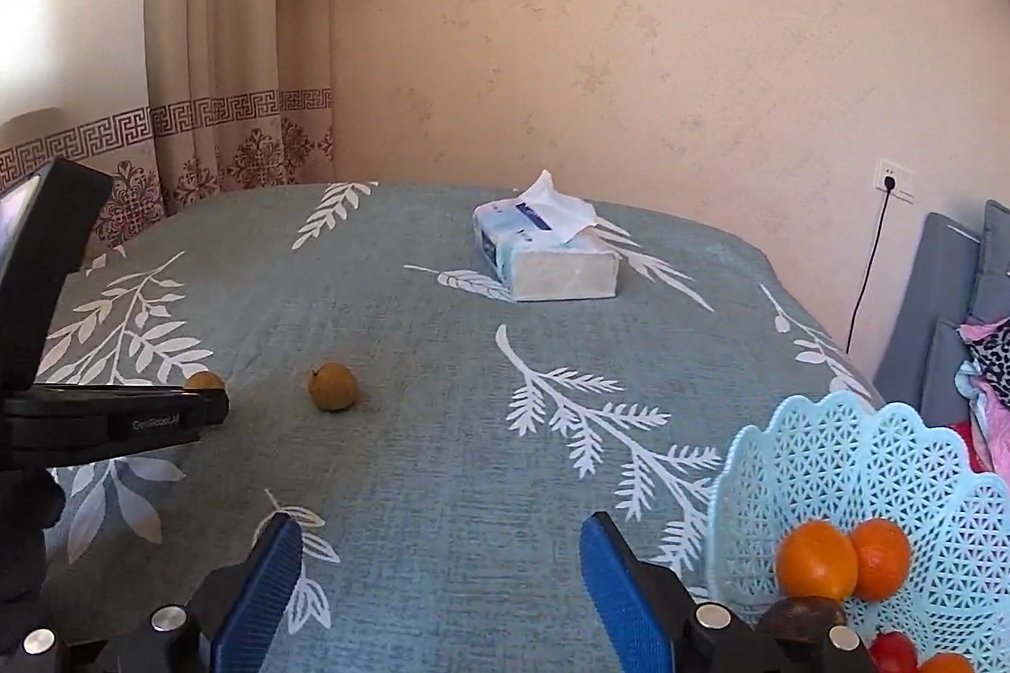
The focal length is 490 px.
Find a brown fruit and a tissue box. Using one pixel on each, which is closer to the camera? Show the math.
Brown fruit: at (334, 390), depth ≈ 25.9 cm
Tissue box: at (531, 263), depth ≈ 35.0 cm
Depths: 25.9 < 35.0
Closer to the camera: brown fruit
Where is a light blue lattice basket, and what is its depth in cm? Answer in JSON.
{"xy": [847, 465], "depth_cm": 18.0}
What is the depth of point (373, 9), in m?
0.876
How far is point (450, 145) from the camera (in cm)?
105.3
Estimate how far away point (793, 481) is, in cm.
18.3
